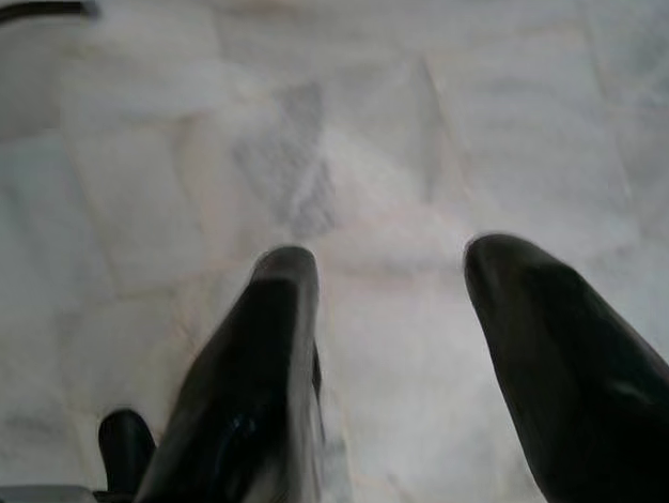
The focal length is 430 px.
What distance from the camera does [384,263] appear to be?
2.181 feet

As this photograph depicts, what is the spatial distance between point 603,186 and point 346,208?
1.412ft

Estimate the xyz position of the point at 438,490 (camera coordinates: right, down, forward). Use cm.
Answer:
(15.3, 35.1, 63.2)

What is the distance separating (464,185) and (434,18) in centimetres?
31.8

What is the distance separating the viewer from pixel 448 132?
70.0cm

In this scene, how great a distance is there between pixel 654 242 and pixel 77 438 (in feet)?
3.101

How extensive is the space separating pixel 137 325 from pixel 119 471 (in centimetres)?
20.2

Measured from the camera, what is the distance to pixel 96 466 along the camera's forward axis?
63.3 centimetres

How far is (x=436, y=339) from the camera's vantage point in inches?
25.66

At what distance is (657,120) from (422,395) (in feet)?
2.138

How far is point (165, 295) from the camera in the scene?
65.9 centimetres

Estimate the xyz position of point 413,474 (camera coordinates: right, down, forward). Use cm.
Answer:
(11.6, 32.9, 63.4)

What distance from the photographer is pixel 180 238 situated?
2.194 feet

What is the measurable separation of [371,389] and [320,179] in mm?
331

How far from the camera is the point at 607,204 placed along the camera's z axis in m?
0.699

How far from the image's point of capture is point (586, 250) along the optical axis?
68.0 cm

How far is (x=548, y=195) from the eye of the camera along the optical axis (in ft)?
2.271

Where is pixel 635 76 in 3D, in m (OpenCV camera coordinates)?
(0.567, -0.329, 0.799)
